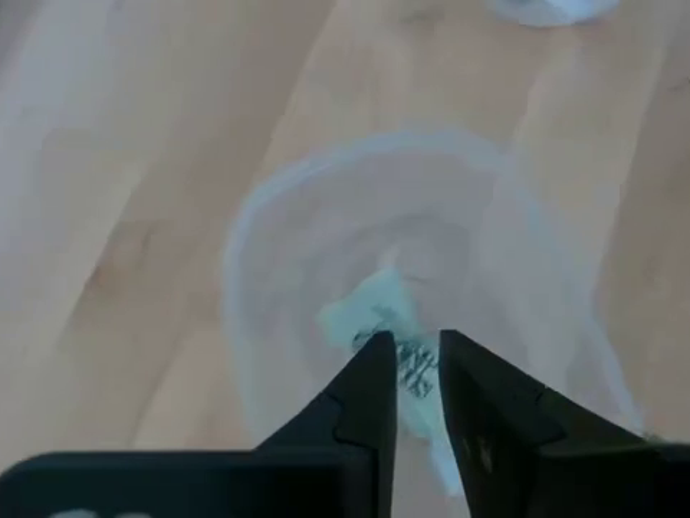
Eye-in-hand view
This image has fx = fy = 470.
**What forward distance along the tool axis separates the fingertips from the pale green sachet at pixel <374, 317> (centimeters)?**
5.8 cm.

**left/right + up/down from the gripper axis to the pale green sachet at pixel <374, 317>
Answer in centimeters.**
Left: 0.9 cm / down: 2.2 cm.

